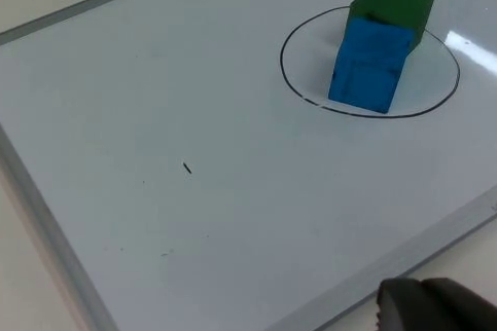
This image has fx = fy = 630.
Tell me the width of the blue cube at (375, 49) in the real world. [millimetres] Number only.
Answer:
47
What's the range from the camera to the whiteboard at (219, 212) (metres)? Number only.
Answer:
0.458
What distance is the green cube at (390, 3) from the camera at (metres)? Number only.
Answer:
0.518
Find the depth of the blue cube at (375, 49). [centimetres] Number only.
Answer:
48.5
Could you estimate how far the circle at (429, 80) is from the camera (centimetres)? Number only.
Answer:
53.3
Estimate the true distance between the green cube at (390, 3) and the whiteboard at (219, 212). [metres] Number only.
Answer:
0.227
